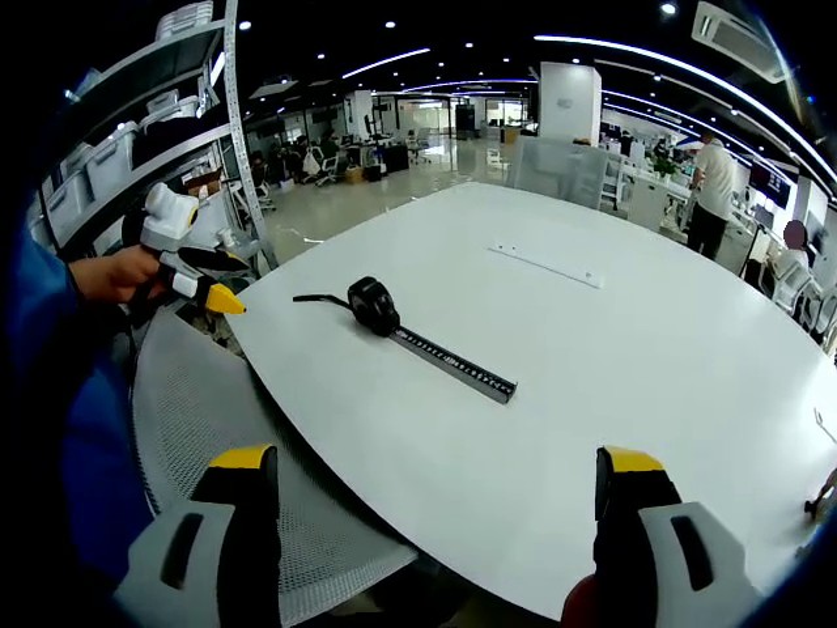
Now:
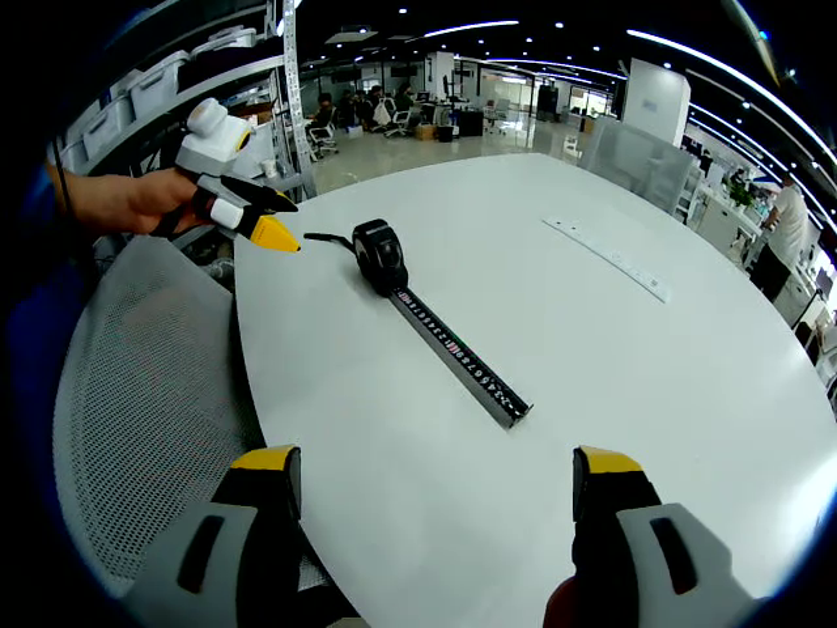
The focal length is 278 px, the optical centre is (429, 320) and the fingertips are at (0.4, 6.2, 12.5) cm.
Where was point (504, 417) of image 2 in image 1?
[501, 397]
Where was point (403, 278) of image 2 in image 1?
[396, 319]
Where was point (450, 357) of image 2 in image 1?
[452, 368]
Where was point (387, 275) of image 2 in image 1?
[385, 320]
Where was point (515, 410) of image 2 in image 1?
[507, 389]
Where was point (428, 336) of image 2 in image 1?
[429, 357]
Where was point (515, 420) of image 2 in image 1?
[509, 396]
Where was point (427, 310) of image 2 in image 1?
[421, 339]
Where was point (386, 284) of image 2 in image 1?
[385, 327]
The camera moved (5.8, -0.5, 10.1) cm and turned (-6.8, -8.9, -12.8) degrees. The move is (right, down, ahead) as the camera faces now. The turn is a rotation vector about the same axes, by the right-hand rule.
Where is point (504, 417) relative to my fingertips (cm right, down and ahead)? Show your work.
In image 1: (501, 397)
Lens distortion: small
Without the rotation = (501, 397) rotated by (6.8, 8.9, 12.8) degrees = (530, 385)
Shift in y = 385 - 417 = -32 px
Pixels from centre = 385 - 320 = 65 px
Depth = (focal length · move down - pixels from centre · move ahead) / shift = (278 · (-0.5) - 65 · 10.1) / (-32) = (-139 - 656.5) / (-32) = -795.5 / (-32) = 24.9 cm
Right of the camera ≈ 7.2 cm
Down from the camera ≈ 9.3 cm
From the fingertips = (right, down, depth) - fingertips = (7.2, 9.3, 24.9) - (0.4, 6.2, 12.5) = (6.8, 3.1, 12.4) cm
Would closing now pinch that exact spot? no
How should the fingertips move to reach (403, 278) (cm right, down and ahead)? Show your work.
In image 1: (396, 319)
Lens distortion: small
Without the rotation = (396, 319) rotated by (6.8, 8.9, 12.8) degrees = (444, 284)
Shift in x = 444 - 403 = 41 px
Pixels from centre = 444 - 429 = 15 px
Depth = (focal length · move right - pixels from centre · move ahead) / shift = (278 · 5.8 - 15 · 10.1) / 41 = (1612.4 - 151.5) / 41 = 1460.9 / 41 = 35.6 cm
Right of the camera = (x - centre x) · depth / focal length = (403 - 429) · 35.6 / 278 = -3.3 cm
Down from the camera = (y - centre y) · depth / focal length = (278 - 320) · 35.6 / 278 = -5.4 cm
From the fingertips = (right, down, depth) - fingertips = (-3.3, -5.4, 35.6) - (0.4, 6.2, 12.5) = (-3.7, -11.6, 23.1) cm
Would closing now pinch that exact spot? no
